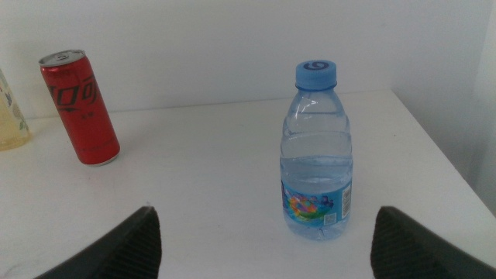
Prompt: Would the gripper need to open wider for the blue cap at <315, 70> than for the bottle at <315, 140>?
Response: no

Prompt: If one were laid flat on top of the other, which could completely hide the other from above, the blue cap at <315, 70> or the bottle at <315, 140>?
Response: the bottle

